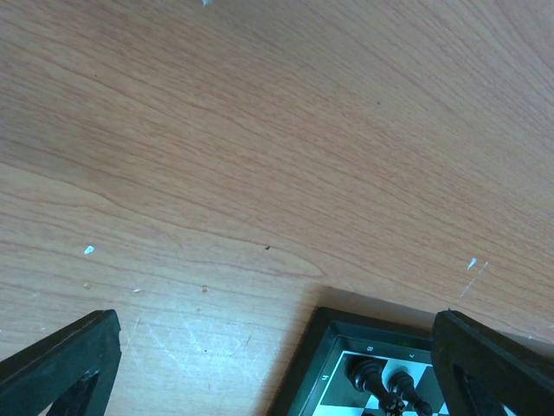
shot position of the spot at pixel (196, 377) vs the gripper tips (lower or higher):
lower
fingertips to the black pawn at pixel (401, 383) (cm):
7.0 to the right, 9.5 down, 5.7 forward
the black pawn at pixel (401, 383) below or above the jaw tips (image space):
below
